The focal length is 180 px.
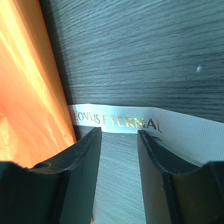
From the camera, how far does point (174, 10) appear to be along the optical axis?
0.097 meters

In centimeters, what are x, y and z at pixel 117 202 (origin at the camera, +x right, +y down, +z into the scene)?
(0.7, 11.3, 22.7)

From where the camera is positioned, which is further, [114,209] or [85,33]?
[114,209]

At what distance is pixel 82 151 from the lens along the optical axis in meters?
0.095

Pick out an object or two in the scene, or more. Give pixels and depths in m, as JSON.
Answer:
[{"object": "ribbon", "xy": [172, 131], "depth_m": 0.127}]

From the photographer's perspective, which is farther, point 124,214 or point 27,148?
point 27,148

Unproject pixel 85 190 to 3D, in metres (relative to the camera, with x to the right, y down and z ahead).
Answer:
(-0.013, 0.038, 0.090)

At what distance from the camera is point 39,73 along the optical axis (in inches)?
6.63

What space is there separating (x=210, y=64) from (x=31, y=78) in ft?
0.497

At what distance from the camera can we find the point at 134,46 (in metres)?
0.123

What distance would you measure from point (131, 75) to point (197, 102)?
0.051 meters

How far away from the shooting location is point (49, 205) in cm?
5.6

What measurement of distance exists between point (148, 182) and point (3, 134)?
0.286 meters

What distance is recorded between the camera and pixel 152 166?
8.0cm

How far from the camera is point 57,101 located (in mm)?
186

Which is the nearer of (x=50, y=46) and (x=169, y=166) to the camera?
(x=169, y=166)

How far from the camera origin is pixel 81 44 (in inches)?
6.21
